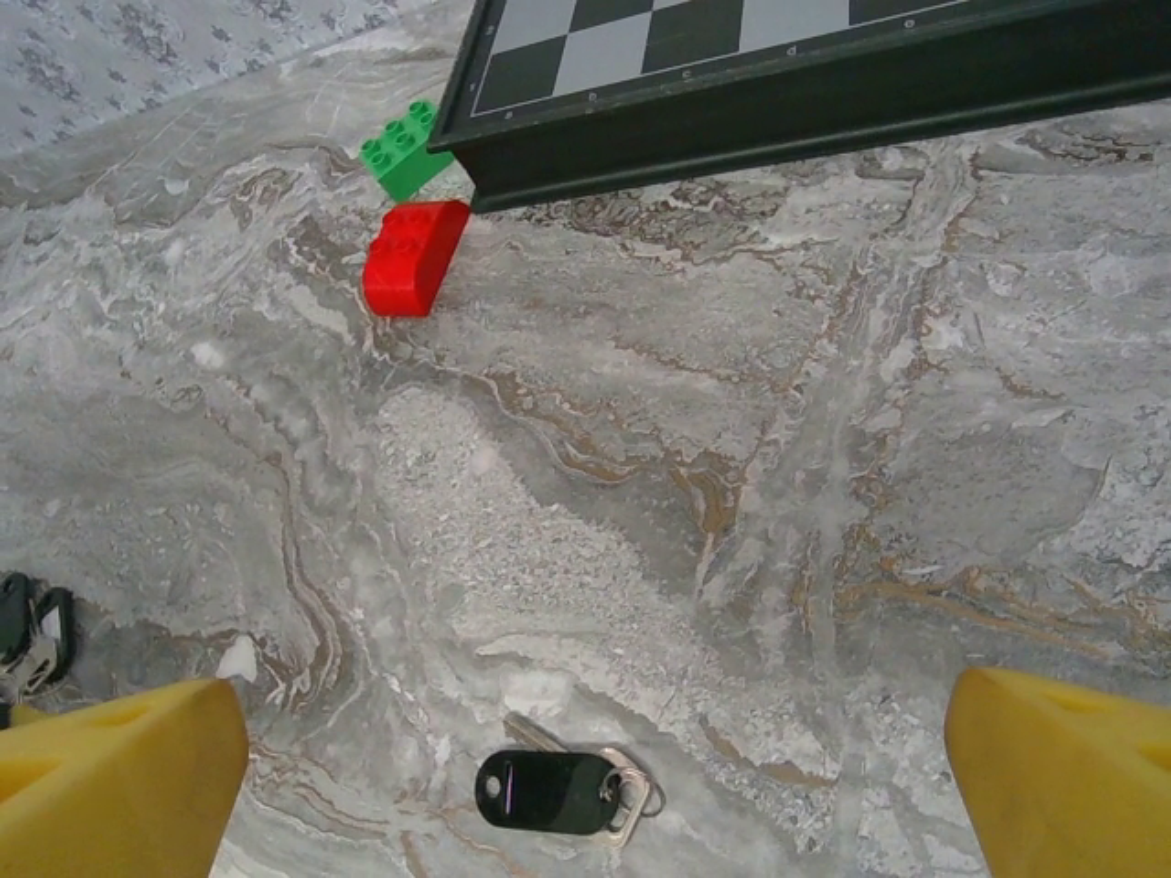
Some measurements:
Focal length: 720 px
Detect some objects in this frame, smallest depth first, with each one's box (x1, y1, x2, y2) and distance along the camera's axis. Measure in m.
key with black tag: [476, 750, 622, 836], 0.212 m
chessboard: [470, 0, 970, 117], 0.322 m
red toy block: [362, 201, 470, 318], 0.324 m
green toy block: [360, 101, 454, 203], 0.364 m

